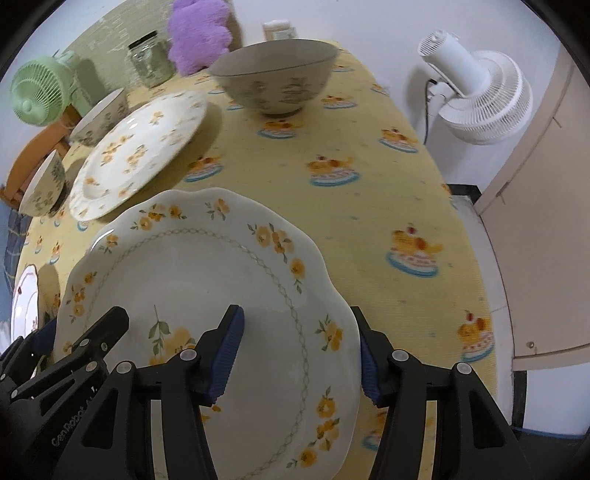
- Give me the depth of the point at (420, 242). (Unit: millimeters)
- About 138 mm.
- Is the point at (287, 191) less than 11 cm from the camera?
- no
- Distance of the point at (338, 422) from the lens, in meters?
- That's 0.071 m.
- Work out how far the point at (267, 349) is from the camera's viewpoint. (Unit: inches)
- Roughly 4.3 in.
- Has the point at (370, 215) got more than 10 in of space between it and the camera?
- no
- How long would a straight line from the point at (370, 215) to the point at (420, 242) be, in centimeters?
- Somewhere around 4.1 cm.
